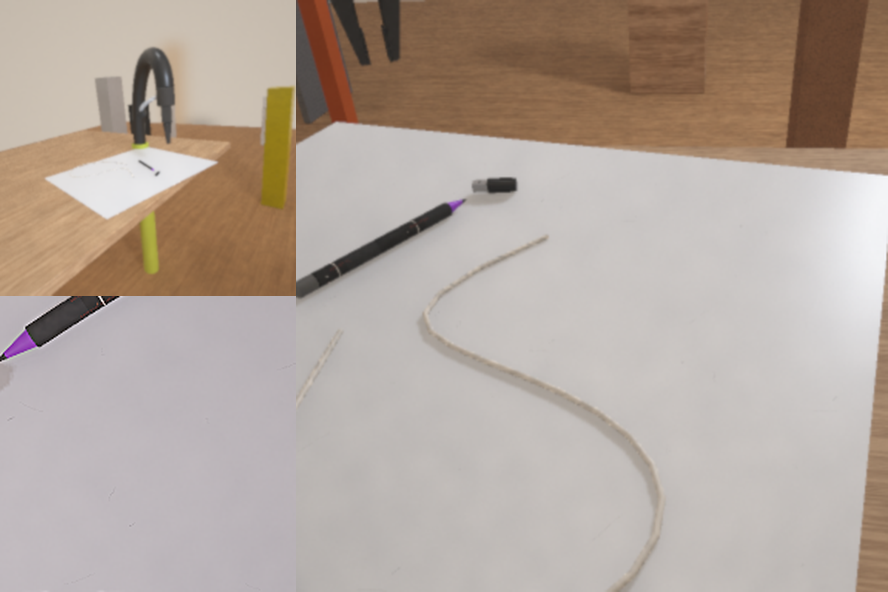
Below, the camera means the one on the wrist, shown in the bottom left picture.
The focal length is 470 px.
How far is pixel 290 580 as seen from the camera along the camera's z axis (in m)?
0.249

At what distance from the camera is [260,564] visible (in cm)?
24.3

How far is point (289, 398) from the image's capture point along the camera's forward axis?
0.704 feet

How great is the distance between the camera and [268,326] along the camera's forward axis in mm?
203

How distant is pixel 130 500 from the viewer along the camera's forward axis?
0.224 m
